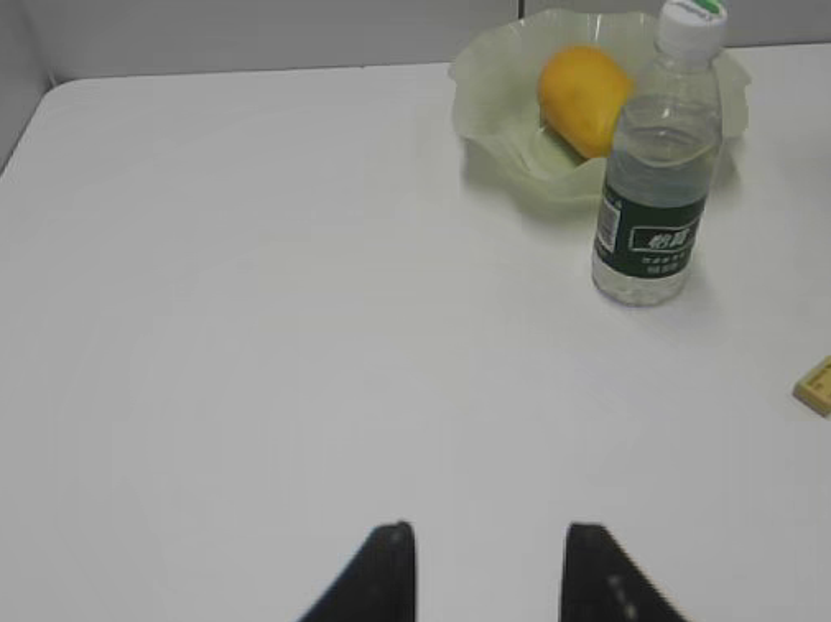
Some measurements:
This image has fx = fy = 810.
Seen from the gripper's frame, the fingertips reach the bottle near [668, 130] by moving 9.7 centimetres right, 4.0 centimetres up and 33.1 centimetres forward.
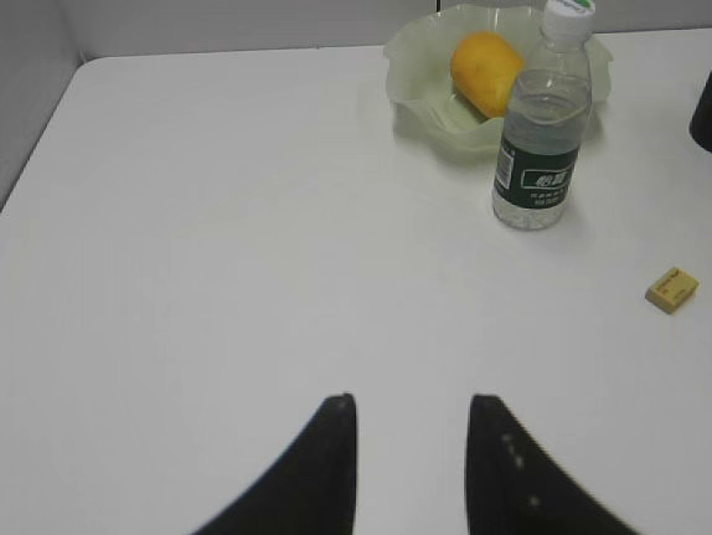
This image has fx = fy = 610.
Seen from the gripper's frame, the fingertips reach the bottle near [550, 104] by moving 9.8 centimetres right, 3.6 centimetres up and 32.8 centimetres forward.
